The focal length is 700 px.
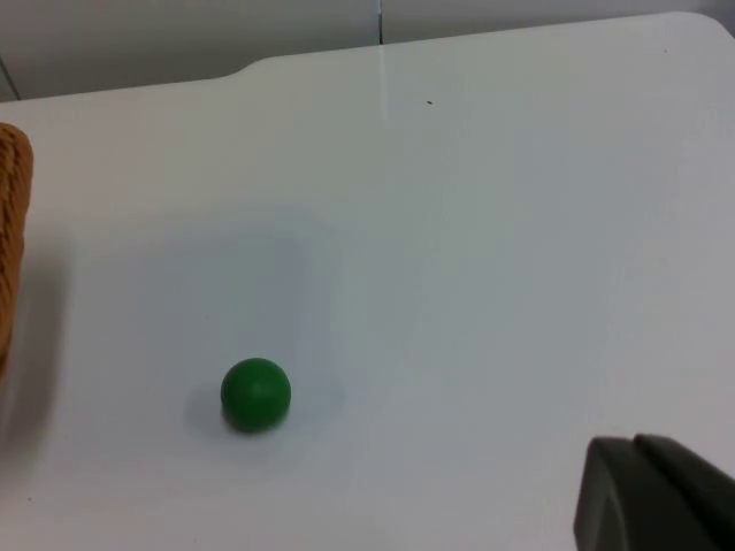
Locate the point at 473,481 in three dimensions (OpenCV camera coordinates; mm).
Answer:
(62, 121, 410)

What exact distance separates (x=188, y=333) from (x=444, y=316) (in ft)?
0.60

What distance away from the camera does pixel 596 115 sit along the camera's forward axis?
0.64m

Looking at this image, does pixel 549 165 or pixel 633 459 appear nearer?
pixel 633 459

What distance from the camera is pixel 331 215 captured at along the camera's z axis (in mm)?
575

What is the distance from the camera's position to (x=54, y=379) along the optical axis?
481mm

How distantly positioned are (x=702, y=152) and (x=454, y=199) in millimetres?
213

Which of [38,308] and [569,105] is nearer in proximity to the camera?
[38,308]

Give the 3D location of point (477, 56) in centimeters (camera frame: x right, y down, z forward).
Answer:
(11.2, -22.2, 72.4)

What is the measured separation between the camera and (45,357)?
49.4cm

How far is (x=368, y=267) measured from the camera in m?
0.53

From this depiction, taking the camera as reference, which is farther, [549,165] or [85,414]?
[549,165]

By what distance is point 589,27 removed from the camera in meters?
0.75

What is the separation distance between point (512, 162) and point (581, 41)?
0.21 metres

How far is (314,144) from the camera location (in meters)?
0.64

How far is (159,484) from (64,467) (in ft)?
0.21

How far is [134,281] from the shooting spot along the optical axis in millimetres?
540

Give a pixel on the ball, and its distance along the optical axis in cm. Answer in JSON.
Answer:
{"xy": [255, 395], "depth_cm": 42.1}
